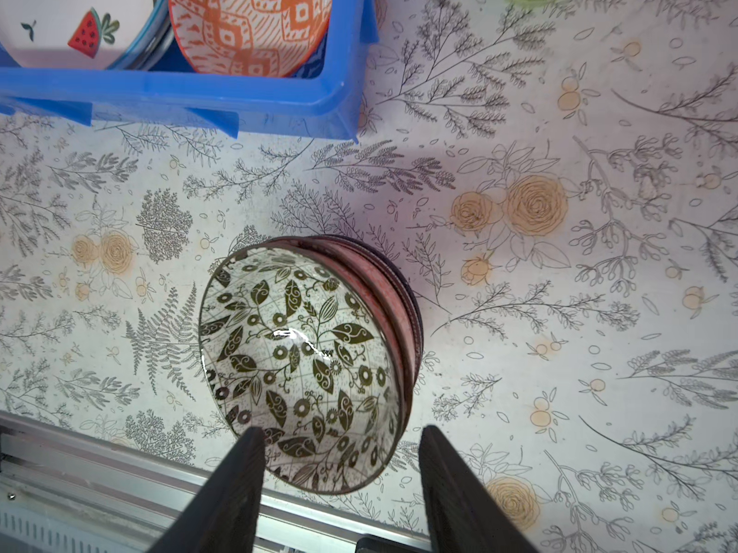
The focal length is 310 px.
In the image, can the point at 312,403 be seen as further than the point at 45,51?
No

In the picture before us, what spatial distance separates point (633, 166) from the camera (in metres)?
0.213

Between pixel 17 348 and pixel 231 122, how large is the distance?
1.134 ft

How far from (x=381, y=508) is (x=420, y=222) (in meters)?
0.217

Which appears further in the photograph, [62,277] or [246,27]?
[62,277]

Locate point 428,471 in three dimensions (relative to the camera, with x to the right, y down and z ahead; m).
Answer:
(0.016, 0.051, 0.090)

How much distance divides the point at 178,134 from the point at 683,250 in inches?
15.02

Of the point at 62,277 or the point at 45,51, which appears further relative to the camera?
the point at 62,277

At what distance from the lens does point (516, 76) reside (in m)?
0.218

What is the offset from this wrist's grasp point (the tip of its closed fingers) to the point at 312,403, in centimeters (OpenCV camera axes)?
(-2.7, 2.6, 9.8)

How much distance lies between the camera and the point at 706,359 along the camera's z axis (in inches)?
8.54

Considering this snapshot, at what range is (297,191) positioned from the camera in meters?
0.247

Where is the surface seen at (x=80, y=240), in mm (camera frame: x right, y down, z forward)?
(-287, -33, 283)

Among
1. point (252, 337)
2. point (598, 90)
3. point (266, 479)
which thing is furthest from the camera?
point (266, 479)

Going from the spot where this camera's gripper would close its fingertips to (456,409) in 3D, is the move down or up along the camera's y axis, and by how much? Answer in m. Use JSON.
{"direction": "down", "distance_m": 0.045}

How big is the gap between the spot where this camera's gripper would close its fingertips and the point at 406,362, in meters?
0.047

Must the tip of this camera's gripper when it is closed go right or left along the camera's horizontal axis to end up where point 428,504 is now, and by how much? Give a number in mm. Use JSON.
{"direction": "right", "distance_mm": 26}

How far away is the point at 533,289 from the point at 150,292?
1.059ft

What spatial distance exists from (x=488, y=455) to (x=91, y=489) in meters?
0.389

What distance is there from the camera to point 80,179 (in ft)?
0.911

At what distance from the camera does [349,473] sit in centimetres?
14.9

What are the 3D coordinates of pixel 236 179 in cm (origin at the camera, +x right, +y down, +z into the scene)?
(-11.3, -7.7, 25.3)

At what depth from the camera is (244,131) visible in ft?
0.809

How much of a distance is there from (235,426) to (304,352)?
0.181ft

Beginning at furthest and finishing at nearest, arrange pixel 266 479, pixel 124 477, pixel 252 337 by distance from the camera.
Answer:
pixel 124 477 → pixel 266 479 → pixel 252 337

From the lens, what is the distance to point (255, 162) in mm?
250

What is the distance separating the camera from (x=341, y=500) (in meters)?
0.262
